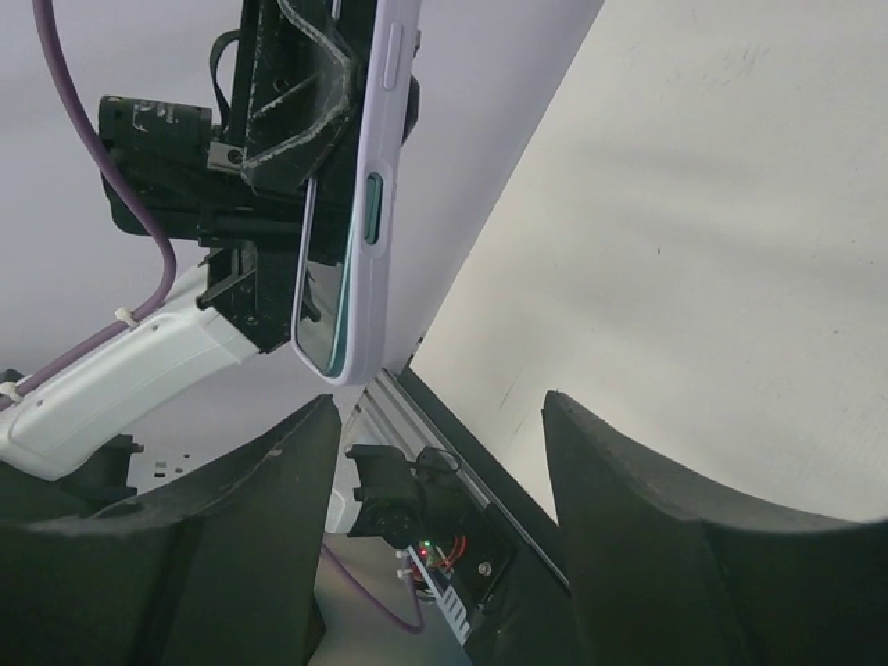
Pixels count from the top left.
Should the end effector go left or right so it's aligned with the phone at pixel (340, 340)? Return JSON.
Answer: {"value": "left"}
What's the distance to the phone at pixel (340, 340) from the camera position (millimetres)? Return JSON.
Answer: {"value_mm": 164}
